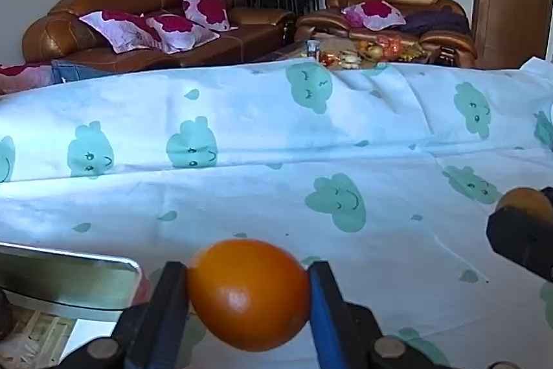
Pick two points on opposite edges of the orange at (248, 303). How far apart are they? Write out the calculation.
Actual size ≈ 3.4 cm
Edge pixels: (248, 238), (248, 351)
Size in pixels = 351 - 238 = 113 px
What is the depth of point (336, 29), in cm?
306.8
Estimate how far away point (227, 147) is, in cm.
34.2
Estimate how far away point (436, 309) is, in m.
0.194
